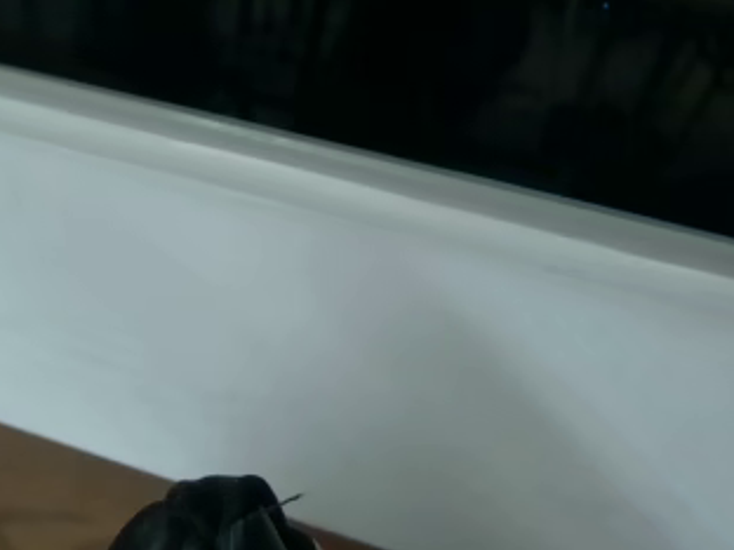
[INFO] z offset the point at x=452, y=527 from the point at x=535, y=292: 16.3 centimetres.
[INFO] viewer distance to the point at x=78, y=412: 69.9 centimetres.
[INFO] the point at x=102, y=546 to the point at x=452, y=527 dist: 31.6 centimetres.
